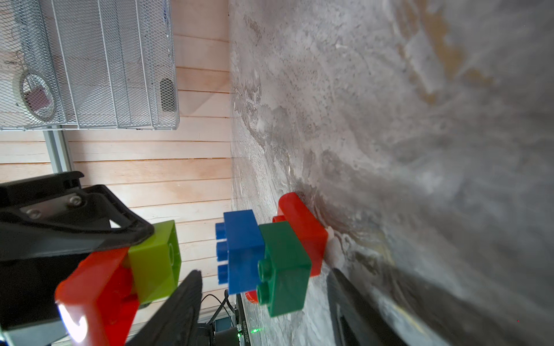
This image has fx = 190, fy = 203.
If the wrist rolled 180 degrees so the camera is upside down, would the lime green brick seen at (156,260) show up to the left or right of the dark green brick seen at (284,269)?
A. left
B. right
B.
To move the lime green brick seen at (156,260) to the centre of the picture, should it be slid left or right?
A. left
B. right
B.
